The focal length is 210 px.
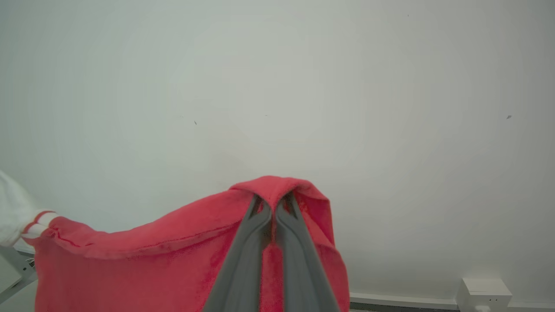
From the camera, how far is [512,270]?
1.306 feet
